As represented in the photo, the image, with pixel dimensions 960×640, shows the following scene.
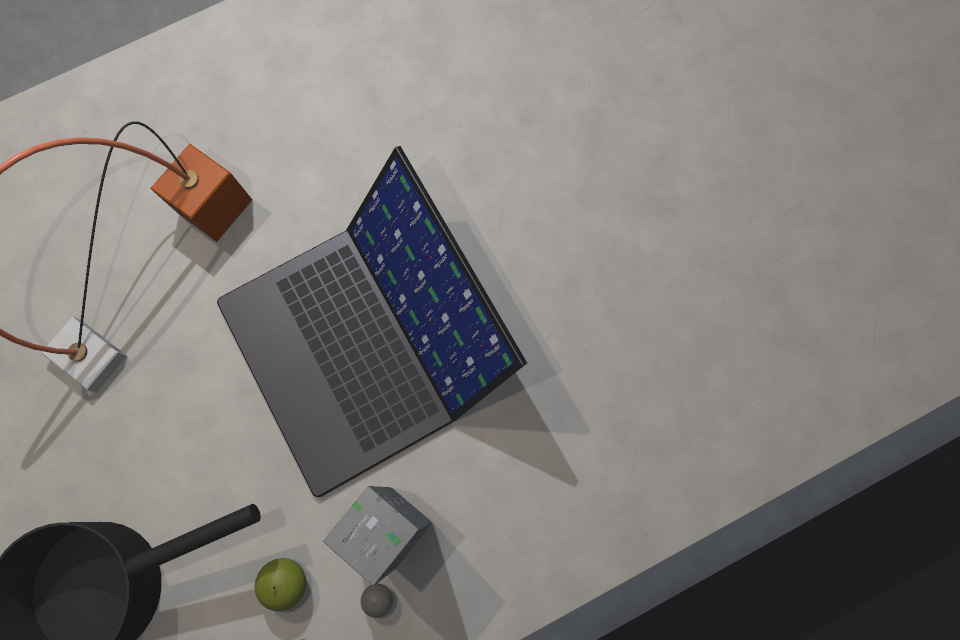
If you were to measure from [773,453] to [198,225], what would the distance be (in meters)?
0.809

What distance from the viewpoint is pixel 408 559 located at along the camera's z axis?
3.200ft

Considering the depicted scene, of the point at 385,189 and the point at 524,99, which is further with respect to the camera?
the point at 524,99

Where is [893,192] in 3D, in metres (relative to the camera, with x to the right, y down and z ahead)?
(0.581, -0.179, 1.076)

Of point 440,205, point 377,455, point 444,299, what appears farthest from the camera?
point 440,205

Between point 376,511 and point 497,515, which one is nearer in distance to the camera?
point 376,511

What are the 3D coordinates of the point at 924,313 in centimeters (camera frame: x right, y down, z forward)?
(60.2, -0.9, 103.7)

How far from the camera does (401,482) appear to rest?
0.997m

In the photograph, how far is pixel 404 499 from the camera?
978 mm

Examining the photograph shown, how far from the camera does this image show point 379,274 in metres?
1.030

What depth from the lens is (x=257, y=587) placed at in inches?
36.36

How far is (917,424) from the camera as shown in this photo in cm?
189.8

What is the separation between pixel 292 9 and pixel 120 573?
0.829m

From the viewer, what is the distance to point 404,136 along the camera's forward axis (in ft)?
3.626

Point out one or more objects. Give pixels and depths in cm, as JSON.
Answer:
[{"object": "ball", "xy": [376, 600], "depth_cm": 92.8}, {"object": "box", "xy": [377, 532], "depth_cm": 79.5}]

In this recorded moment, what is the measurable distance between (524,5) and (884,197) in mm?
589

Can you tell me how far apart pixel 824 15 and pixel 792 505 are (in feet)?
3.877

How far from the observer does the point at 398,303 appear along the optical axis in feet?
3.330
